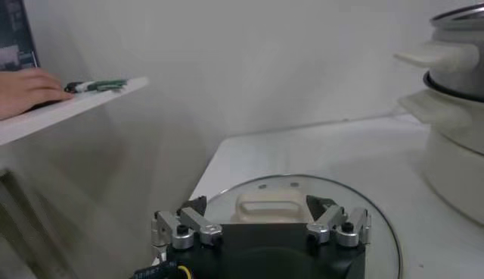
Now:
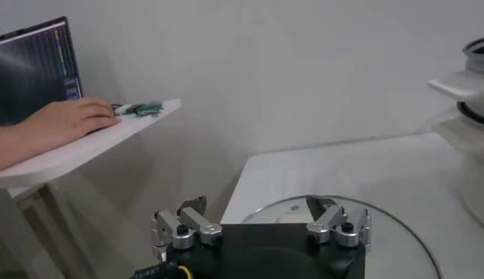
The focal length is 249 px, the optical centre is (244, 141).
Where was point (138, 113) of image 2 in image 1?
[98, 88]
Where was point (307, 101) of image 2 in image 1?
[282, 81]
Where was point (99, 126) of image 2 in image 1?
[49, 98]
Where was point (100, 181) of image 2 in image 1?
[68, 166]
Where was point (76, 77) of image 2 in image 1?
[32, 52]
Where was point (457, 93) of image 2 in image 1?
[421, 61]
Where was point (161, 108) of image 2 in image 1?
[125, 84]
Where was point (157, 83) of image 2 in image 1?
[126, 60]
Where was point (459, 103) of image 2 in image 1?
[425, 77]
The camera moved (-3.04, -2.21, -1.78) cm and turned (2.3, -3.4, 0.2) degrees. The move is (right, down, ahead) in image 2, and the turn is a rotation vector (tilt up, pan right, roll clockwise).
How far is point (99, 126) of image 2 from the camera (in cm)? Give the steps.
Match in image 1: (49, 98)
Lens distortion: small
Without the rotation = (49, 98) rotated by (-2.3, 3.4, -0.2) degrees = (73, 110)
Disparity in x = 73 − 99 = -26 px
Pixels from centre = 73 − 244 = -171 px
Depth = (focal length × move right − pixels from centre × move ahead) ÷ disparity = (249 × (-3.04) − (-171) × (-1.78)) ÷ (-26) = (-756.96 − 304.38) ÷ (-26) = -1061.34 ÷ (-26) = 40.8 cm
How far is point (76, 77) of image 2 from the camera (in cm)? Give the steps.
Match in image 1: (32, 52)
Lens distortion: small
Without the rotation = (32, 52) rotated by (-2.3, 3.4, -0.2) degrees = (58, 68)
Disparity in x = 58 − 76 = -18 px
Pixels from centre = 58 − 244 = -186 px
Depth = (focal length × move right − pixels from centre × move ahead) ÷ disparity = (249 × (-3.04) − (-186) × (-1.78)) ÷ (-18) = (-756.96 − 331.08) ÷ (-18) = -1088.04 ÷ (-18) = 60.4 cm
